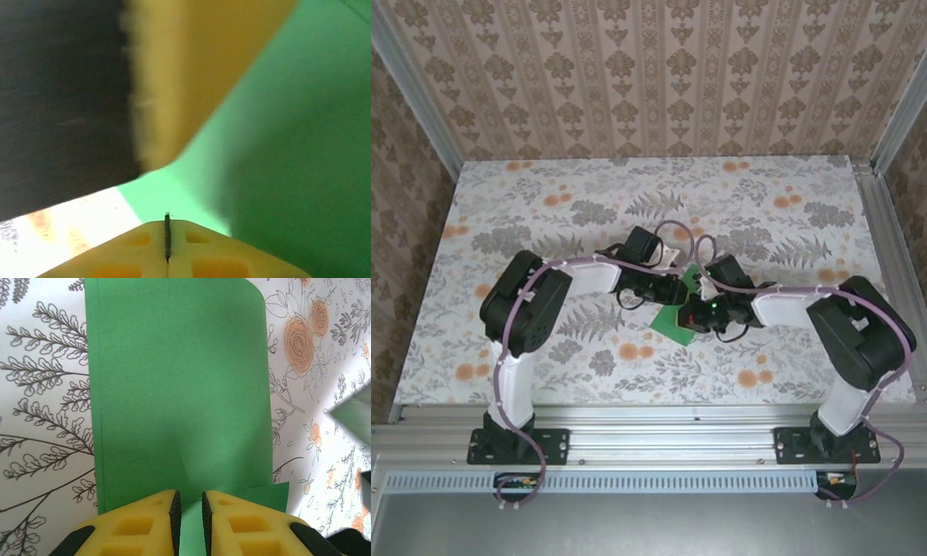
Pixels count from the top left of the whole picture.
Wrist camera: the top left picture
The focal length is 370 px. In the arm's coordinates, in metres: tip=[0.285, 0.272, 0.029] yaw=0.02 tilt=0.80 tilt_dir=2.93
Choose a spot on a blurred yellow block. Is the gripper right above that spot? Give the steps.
Blurred yellow block: pixel (207, 15)
Spot straight below the gripper: (203, 215)
Gap right in the picture: about 0.033 m
Gap up in the picture: about 0.058 m
Picture right, in the arm's axes = (cos(yaw), sin(yaw)) = (cos(0.02), sin(0.02)) = (1.000, 0.020)
Picture up, in the arm's axes = (-sin(yaw), cos(yaw)) = (-0.020, 1.000)
Move = gap right * picture right + gap up * picture up = 0.033 * (1.000, 0.020) + 0.058 * (-0.020, 1.000) = (0.032, 0.059) m
New position = tip + move = (0.285, 0.272) + (0.032, 0.059) = (0.317, 0.331) m
Length of the move = sqrt(0.032^2 + 0.059^2) = 0.067 m
Lined up (within 0.02 m)? 0.067 >= 0.02, so no
